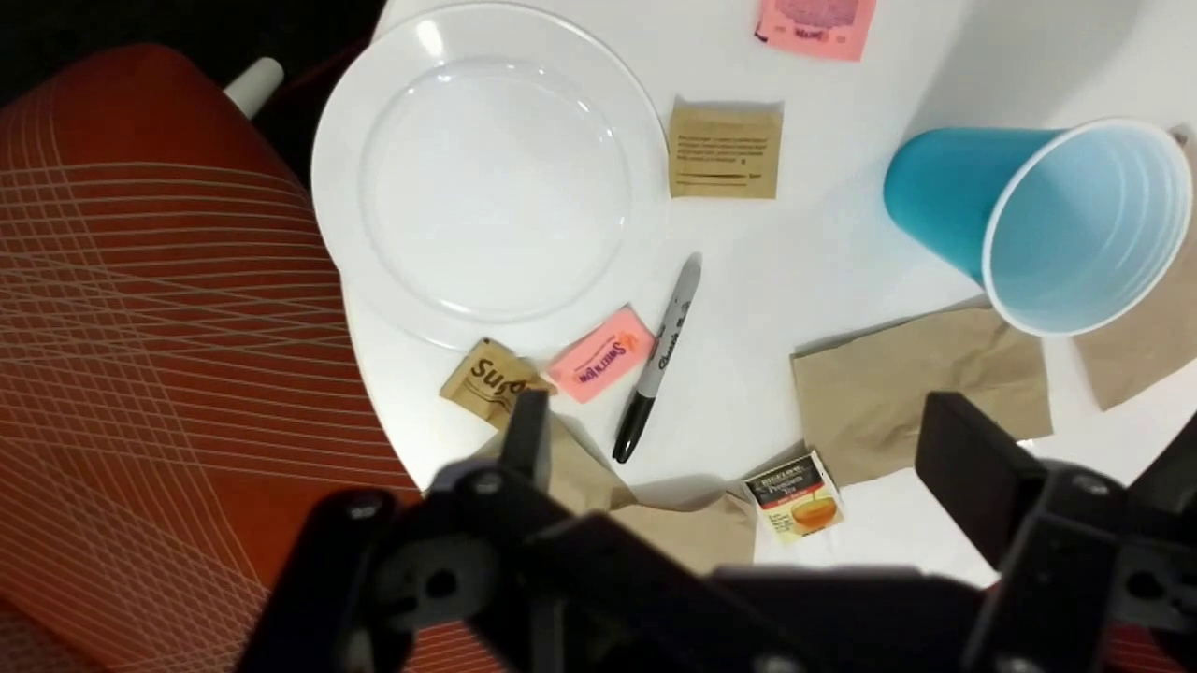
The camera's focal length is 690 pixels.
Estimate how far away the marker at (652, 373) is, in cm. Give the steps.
Actual span: about 13.9 cm
Endpoints: (618, 461), (700, 254)
Apparent span = sqrt((700 - 618)^2 + (461 - 254)^2) = 223 px
Distance = focal length * actual span / apparent span = 690 * 13.9 / 223 = 43.0 cm
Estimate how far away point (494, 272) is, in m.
0.379
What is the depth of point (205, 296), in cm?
62.0
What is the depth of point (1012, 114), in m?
0.387
